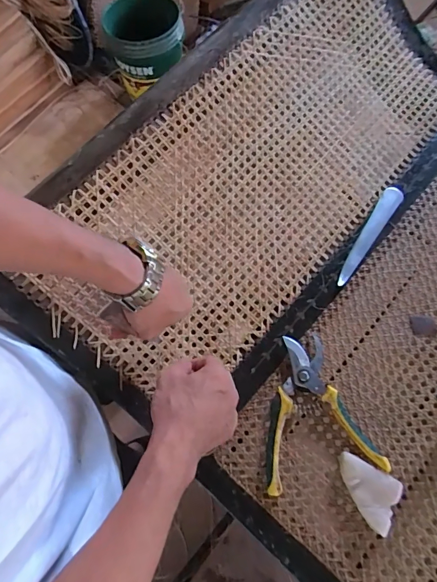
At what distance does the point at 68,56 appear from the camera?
1.60 metres

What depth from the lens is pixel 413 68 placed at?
0.63 meters

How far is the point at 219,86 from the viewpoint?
52.6cm

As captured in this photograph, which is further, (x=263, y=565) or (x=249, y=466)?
(x=263, y=565)

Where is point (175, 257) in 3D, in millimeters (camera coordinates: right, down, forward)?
(-56, -44, 504)

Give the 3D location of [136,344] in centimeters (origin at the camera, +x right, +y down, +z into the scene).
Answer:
(-10.7, 6.9, 49.7)

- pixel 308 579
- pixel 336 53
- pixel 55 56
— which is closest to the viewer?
pixel 308 579

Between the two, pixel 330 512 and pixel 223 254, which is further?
pixel 223 254

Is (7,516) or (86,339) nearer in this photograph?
(7,516)

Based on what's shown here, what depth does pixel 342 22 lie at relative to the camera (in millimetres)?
584

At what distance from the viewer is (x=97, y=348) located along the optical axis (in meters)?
0.49

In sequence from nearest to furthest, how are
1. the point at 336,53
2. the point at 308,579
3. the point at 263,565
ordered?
the point at 308,579 < the point at 336,53 < the point at 263,565

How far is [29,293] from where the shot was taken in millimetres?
451

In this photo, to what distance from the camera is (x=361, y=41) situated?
1.952 feet

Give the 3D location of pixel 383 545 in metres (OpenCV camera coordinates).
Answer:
(0.181, 0.280, 0.420)

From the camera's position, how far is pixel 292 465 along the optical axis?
0.46 metres

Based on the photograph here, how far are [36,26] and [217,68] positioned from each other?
57.83 inches

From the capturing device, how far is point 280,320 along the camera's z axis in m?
0.53

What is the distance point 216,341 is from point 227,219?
167 millimetres

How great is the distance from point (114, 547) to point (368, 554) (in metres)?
0.28

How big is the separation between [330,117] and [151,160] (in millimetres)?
280

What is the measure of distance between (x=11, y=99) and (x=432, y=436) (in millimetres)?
1785

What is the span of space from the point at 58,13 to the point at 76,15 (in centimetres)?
6.9
